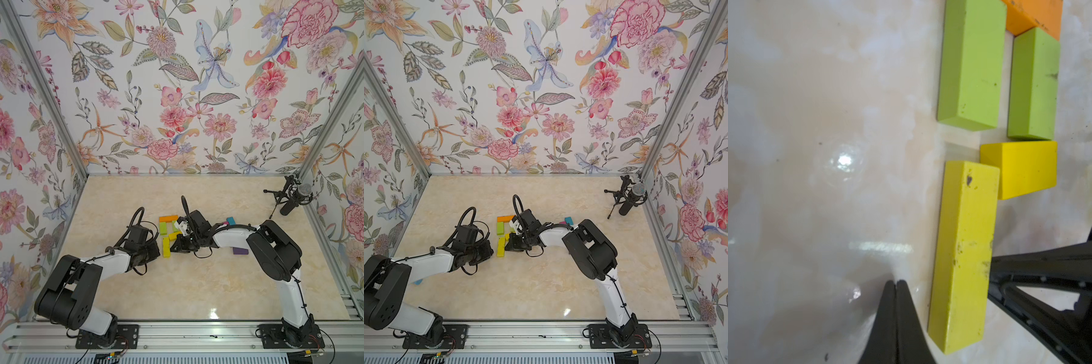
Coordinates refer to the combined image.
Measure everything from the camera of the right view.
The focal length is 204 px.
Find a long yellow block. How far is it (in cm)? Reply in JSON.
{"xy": [963, 252], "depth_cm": 9.6}
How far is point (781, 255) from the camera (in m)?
0.075
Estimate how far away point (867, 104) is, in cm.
8.7
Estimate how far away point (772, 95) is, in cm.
7.1
